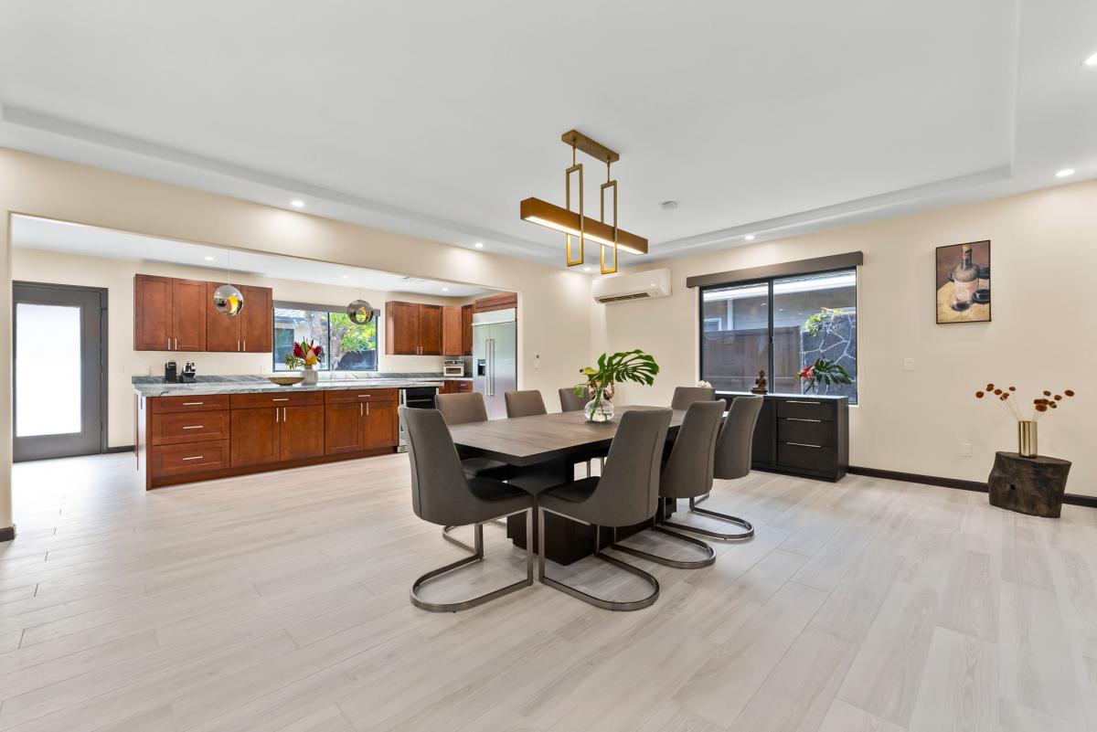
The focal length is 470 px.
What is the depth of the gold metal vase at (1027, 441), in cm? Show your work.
Endpoints: (1027, 420), (1028, 457)
Actual size ≈ 28.8 cm
Apparent size = √((1028 - 1027)² + (457 - 420)²) = 37 px
Distance from the camera = focal length × actual size / apparent size = 470 × 28.8 / 37 = 365.8 cm
